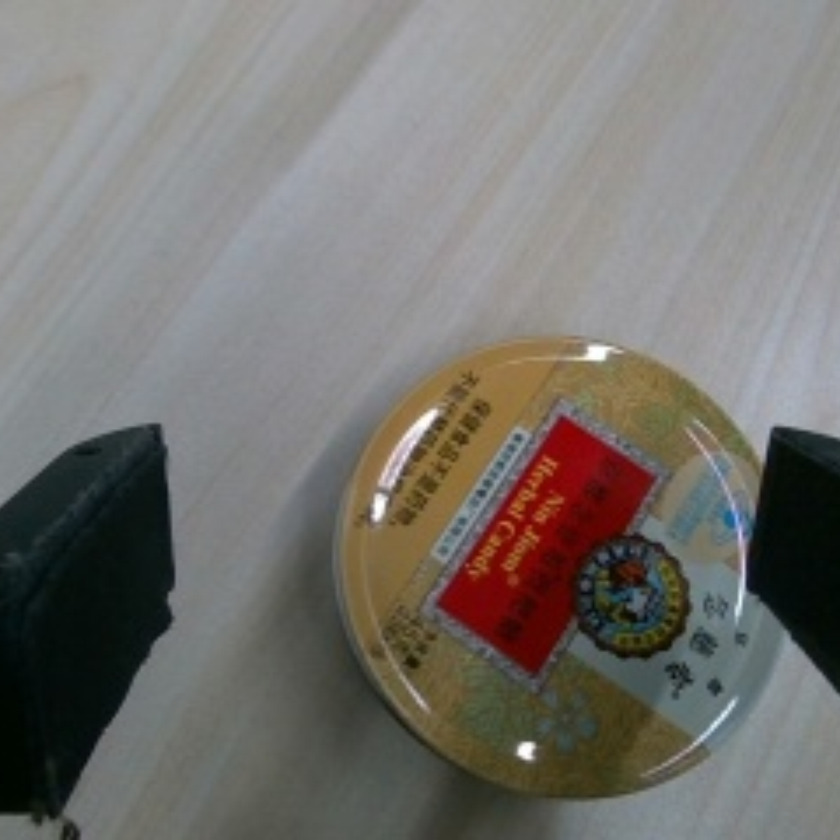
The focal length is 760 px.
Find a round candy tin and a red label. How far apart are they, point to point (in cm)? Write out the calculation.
Round candy tin: pixel (568, 638), depth ≈ 11.6 cm
Red label: pixel (582, 484), depth ≈ 12.2 cm
Gap across the image ≈ 2.3 cm
Depth gap = 12.2 - 11.6 = 0.6 cm
Distance = √(gap across the image² + depth gap²) = √(2.3² + 0.6²) = 2.4 cm
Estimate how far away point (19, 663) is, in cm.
6.3
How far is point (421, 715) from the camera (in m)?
0.11
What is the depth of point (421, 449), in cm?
12.2
